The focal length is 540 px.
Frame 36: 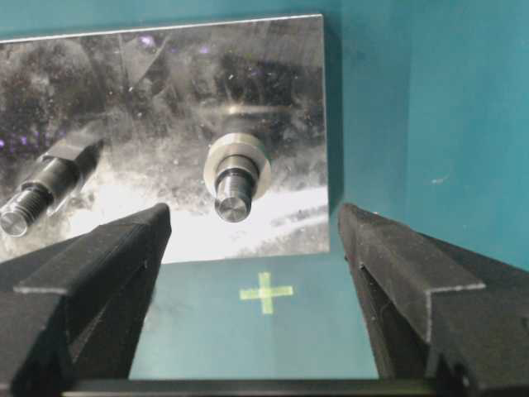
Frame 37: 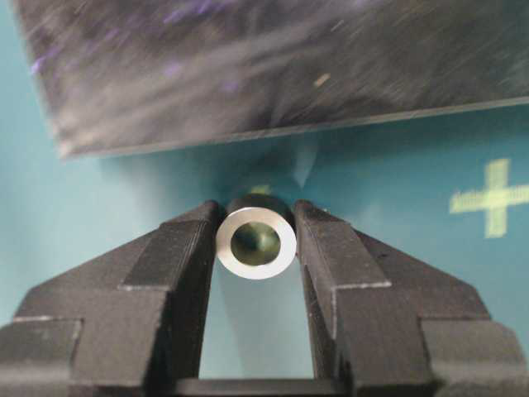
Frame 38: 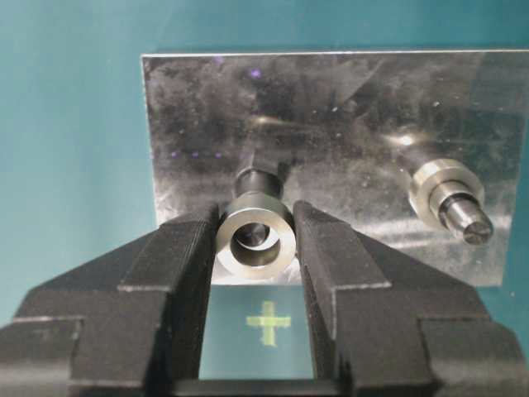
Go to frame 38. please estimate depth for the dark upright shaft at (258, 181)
approx. 0.196m

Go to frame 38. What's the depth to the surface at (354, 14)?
approx. 0.217m

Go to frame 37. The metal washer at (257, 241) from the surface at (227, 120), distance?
approx. 0.049m

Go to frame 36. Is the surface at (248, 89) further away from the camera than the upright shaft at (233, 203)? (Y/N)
Y

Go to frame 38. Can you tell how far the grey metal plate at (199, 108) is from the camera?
approx. 0.211m

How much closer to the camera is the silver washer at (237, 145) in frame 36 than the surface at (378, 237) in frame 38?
0.038m

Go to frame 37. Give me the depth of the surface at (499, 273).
approx. 0.174m

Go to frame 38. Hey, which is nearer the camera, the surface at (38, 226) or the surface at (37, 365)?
the surface at (37, 365)

